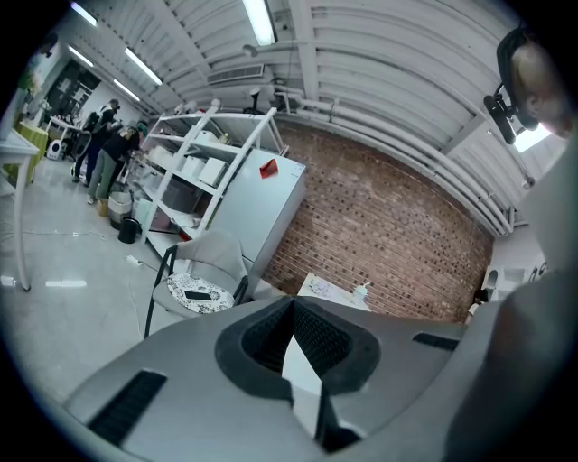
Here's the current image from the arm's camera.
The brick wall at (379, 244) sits 1.5 m from the camera.
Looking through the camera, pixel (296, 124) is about 1.8 m away.
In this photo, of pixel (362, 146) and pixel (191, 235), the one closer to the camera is pixel (191, 235).
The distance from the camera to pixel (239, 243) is 1.0 m.
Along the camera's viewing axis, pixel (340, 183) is 1.6 m out.
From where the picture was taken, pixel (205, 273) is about 1.1 m away.
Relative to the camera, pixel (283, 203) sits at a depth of 1.0 m.
